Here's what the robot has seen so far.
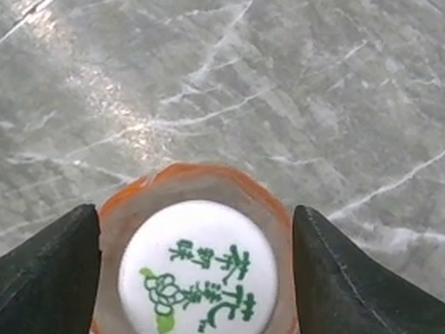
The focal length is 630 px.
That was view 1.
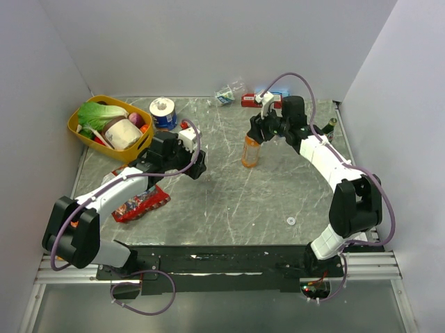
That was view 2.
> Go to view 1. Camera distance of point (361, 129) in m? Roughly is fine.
It's 0.35 m away.
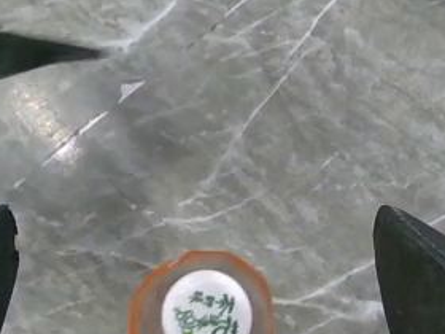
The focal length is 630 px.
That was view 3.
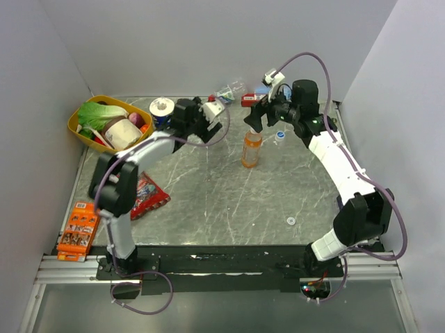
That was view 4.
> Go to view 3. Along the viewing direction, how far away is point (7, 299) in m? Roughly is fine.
Roughly 0.14 m.
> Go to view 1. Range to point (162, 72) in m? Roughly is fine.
Around 0.35 m.
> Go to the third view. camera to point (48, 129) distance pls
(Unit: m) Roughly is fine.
Somewhere near 0.46 m.
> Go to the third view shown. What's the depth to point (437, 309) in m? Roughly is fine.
Roughly 0.11 m.
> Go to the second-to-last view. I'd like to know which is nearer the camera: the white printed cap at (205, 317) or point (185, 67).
the white printed cap at (205, 317)
